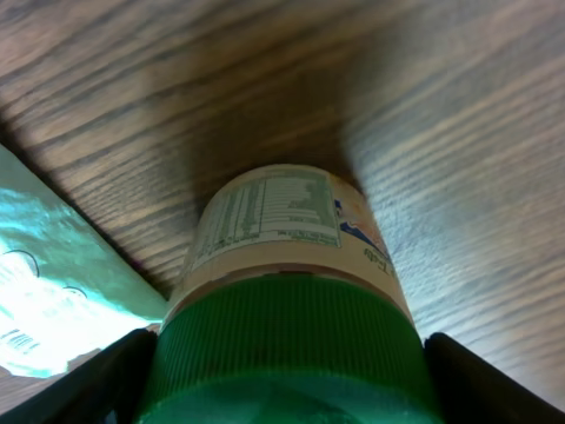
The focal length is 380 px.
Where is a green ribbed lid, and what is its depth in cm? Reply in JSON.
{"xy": [290, 349], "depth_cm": 6.6}
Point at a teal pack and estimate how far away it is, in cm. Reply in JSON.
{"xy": [35, 295], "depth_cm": 13.5}
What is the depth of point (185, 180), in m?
0.14
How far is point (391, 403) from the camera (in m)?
0.07
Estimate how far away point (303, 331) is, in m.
0.07
